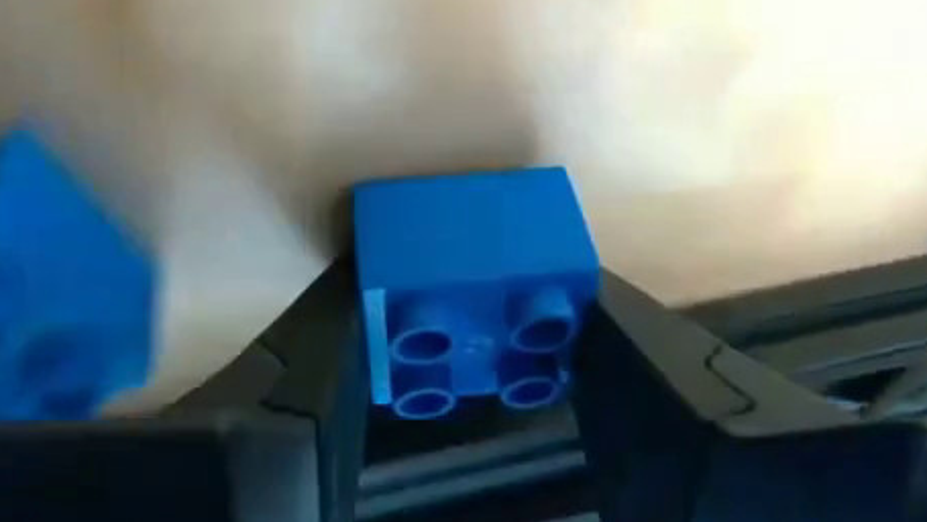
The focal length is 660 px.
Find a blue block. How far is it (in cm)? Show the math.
Location: (473, 245)
Edge pixels: (364, 302), (597, 283)
Span in the image = sqrt((597 - 364)**2 + (302 - 283)**2) = 234 px
Real span ~ 3.1 cm
Distance = focal length * real span / span in the image = 660 * 3.1 / 234 = 8.7 cm
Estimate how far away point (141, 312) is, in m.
0.086
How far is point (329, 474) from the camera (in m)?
0.068
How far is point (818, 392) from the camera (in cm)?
14.0
